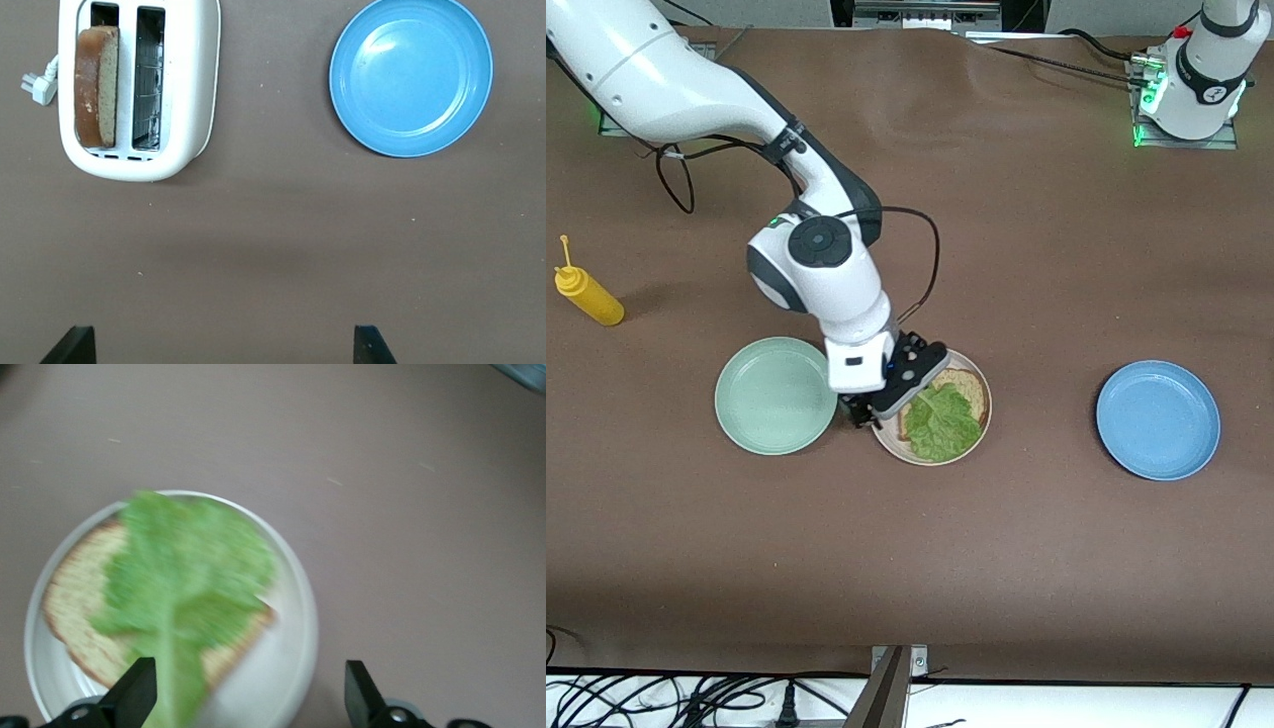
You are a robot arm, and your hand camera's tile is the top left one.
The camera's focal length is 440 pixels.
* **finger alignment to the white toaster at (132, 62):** 10 cm left / 14 cm up.
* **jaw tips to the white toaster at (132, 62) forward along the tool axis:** 25 cm.
